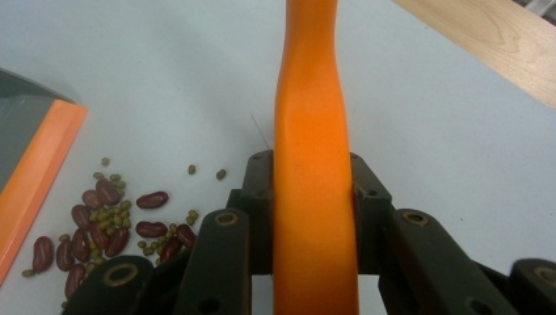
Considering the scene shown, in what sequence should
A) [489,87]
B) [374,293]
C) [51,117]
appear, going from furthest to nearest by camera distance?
[489,87], [51,117], [374,293]

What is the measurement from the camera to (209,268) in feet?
0.180

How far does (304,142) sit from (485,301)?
5.6 centimetres

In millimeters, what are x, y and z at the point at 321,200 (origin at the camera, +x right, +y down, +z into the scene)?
(13, 12, 81)

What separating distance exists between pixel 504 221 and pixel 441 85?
0.285 feet

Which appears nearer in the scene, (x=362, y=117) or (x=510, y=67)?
(x=362, y=117)

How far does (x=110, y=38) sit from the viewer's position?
0.617 feet

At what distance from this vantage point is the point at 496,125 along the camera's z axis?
0.173 metres

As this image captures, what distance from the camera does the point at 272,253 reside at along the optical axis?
0.079 m

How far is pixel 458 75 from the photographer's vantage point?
18.5 centimetres

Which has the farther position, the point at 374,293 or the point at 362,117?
the point at 362,117

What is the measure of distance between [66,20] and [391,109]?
8.82 inches

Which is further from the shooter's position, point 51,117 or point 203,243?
point 51,117

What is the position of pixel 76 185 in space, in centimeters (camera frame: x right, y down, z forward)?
(-10.9, 1.6, 15.4)

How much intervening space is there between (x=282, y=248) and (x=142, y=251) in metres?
0.097

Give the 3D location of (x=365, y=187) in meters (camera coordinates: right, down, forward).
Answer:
(0.025, 0.009, 0.081)

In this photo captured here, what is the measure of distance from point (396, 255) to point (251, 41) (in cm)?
16.6

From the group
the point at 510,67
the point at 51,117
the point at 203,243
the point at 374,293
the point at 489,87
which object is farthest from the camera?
the point at 510,67

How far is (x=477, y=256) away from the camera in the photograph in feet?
0.478

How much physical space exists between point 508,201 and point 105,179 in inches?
8.68

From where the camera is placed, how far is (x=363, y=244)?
0.079m

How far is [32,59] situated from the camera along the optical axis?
0.181 metres

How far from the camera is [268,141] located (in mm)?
165
